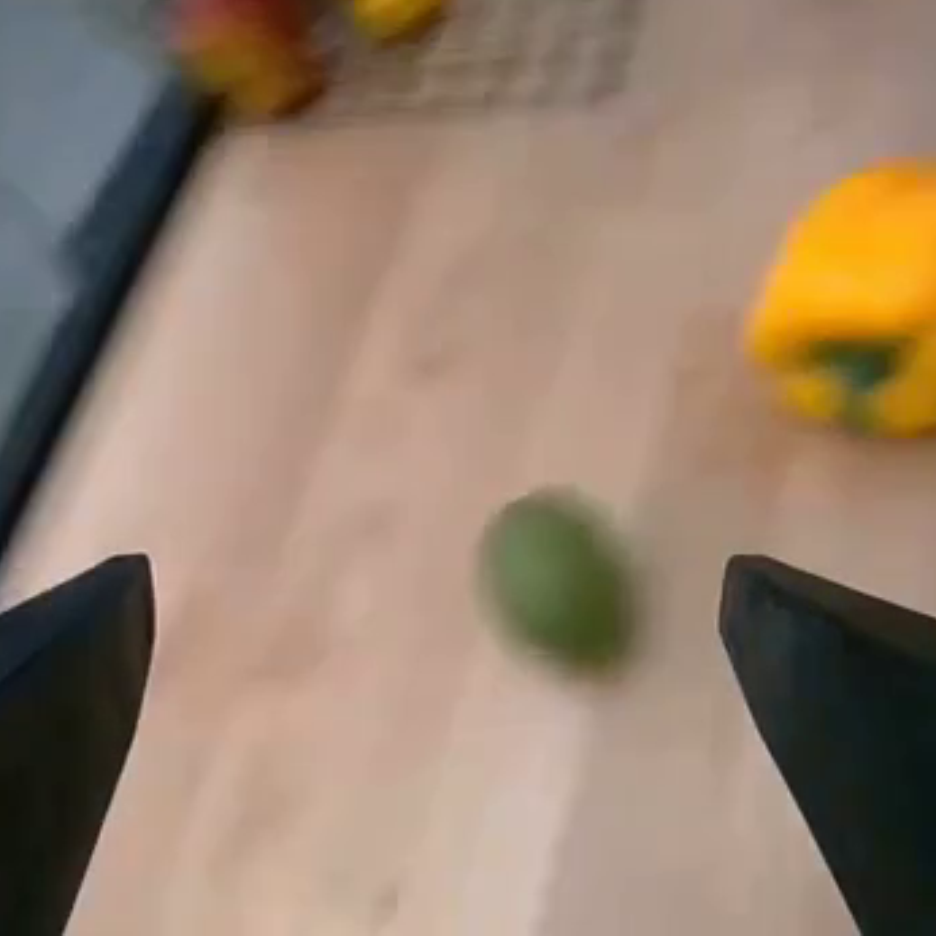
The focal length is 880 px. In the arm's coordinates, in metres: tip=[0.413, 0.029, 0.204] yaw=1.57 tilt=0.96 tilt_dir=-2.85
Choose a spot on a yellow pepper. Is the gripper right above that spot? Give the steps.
Yellow pepper: pixel (899, 288)
Where the gripper would land: (649, 841)
Offset right in the image ~ 0.100 m
Offset up in the image ~ 0.130 m
Image right, in the arm's axes = (cos(yaw), sin(yaw)) = (cos(1.57), sin(1.57)) = (0.001, 1.000)
Image up, in the arm's axes = (-sin(yaw), cos(yaw)) = (-1.000, 0.001)
Move = offset right * image right + offset up * image up = 0.100 * (0.001, 1.000) + 0.130 * (-1.000, 0.001) = (-0.130, 0.100) m
Goal = tip + move = (0.413, 0.029) + (-0.130, 0.100) = (0.283, 0.129) m
Distance to move = sqrt((-0.130)**2 + 0.100**2) = 0.164 m
Lined up (within 0.02 m)? 0.164 >= 0.02, so no
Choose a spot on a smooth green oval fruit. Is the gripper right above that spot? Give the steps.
Smooth green oval fruit: pixel (555, 580)
Where the gripper would land: (649, 841)
Offset right in the image ~ -0.012 m
Offset up in the image ~ 0.073 m
Image right, in the arm's axes = (cos(yaw), sin(yaw)) = (cos(1.57), sin(1.57)) = (0.001, 1.000)
Image up, in the arm's axes = (-sin(yaw), cos(yaw)) = (-1.000, 0.001)
Move = offset right * image right + offset up * image up = -0.012 * (0.001, 1.000) + 0.073 * (-1.000, 0.001) = (-0.073, -0.012) m
Goal = tip + move = (0.413, 0.029) + (-0.073, -0.012) = (0.340, 0.017) m
Distance to move = sqrt((-0.073)**2 + (-0.012)**2) = 0.074 m
Lined up (within 0.02 m)? 0.074 >= 0.02, so no
